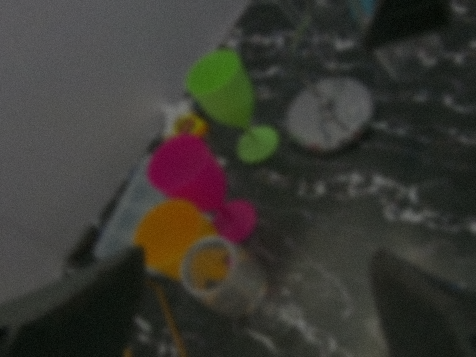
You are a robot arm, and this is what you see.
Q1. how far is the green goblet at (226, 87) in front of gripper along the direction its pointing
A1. 36.4 centimeters

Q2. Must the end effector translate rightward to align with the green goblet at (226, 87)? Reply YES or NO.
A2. NO

